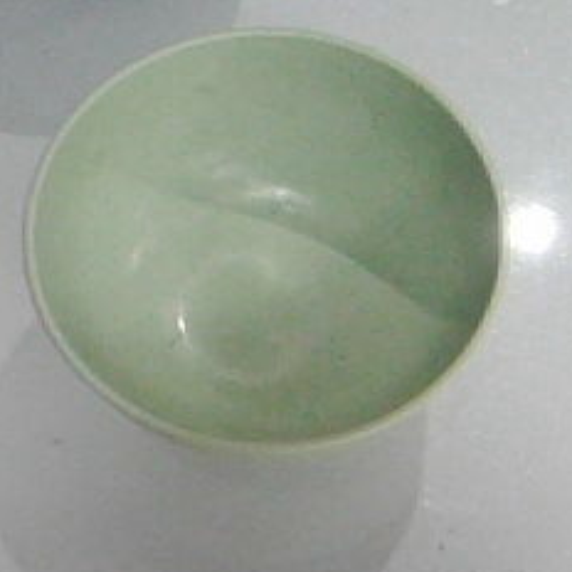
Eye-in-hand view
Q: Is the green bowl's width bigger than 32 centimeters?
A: Nope
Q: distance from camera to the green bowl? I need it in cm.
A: Roughly 38.1 centimeters
